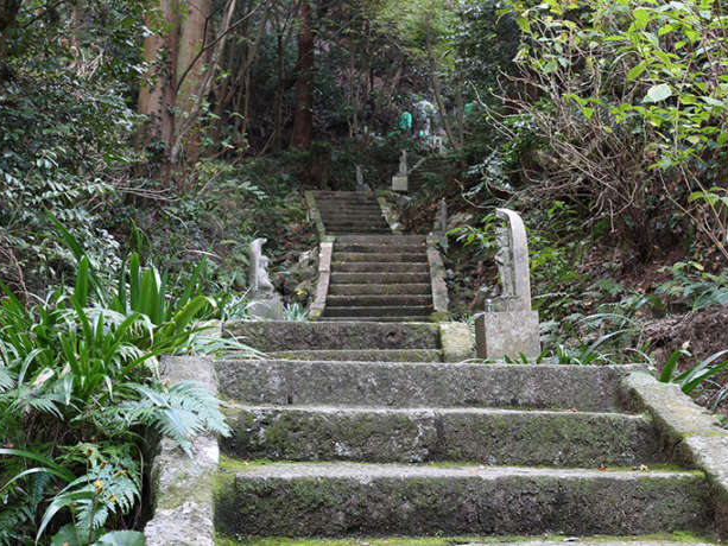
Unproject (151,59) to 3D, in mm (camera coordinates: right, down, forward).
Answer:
(-2647, -2654, 8575)

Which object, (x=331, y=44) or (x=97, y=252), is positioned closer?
(x=97, y=252)

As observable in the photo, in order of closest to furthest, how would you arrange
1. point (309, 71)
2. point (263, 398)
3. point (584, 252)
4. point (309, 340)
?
point (263, 398) → point (309, 340) → point (584, 252) → point (309, 71)

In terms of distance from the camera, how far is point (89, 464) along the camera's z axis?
2219mm

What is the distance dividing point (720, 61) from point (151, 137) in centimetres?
687

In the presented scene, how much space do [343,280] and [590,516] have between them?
8.81m

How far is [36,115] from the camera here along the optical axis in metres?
5.59

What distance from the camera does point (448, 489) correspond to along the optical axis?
2.41 meters

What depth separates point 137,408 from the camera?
2278 millimetres

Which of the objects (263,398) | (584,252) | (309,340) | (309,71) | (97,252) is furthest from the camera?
(309,71)

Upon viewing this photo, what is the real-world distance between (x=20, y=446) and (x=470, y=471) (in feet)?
5.12

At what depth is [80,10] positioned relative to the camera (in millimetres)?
6929

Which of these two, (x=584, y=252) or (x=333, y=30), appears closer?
(x=584, y=252)

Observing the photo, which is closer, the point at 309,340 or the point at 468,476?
the point at 468,476

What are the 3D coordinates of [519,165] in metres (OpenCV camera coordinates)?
(2.31, -1.60, 10.26)

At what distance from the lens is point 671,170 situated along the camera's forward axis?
611cm

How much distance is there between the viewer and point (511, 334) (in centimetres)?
427

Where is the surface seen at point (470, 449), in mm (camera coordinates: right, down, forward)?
(434, 716, 2801)

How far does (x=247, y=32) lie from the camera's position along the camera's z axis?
17.1 meters

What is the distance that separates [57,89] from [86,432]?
4526 mm

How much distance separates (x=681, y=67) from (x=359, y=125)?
17.6 m

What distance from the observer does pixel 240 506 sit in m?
2.31

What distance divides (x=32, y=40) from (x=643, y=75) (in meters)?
5.57
